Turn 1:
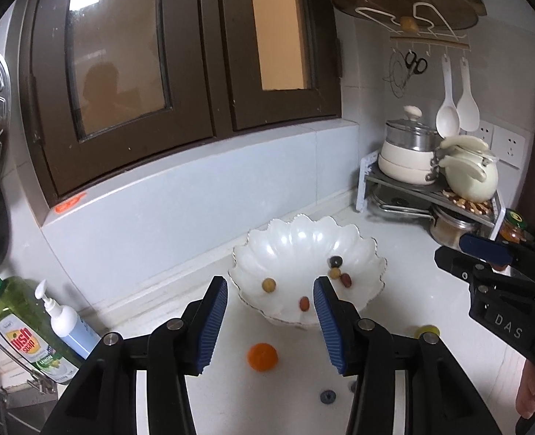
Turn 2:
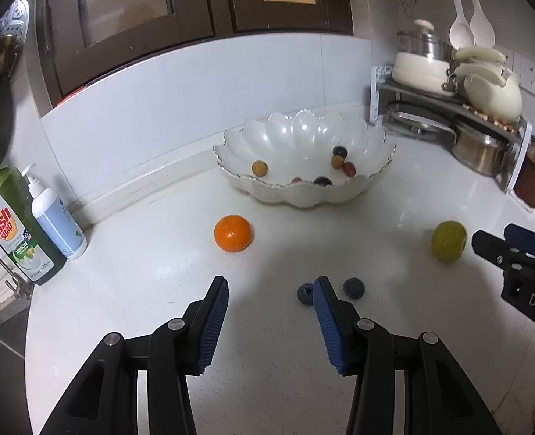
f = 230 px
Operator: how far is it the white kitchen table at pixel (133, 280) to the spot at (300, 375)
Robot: Somewhere around 23.2 cm.
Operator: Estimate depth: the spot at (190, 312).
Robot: 8.5 cm.
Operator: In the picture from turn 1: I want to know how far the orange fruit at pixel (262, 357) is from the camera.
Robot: Looks like 27.5 cm.
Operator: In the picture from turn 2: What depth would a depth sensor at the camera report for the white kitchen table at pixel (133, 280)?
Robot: It's 25.1 cm away.
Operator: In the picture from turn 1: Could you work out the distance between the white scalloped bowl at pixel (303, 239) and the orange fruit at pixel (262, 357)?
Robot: That's roughly 28.0 cm.
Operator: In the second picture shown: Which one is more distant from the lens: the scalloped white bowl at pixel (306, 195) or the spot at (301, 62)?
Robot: It would be the spot at (301, 62).
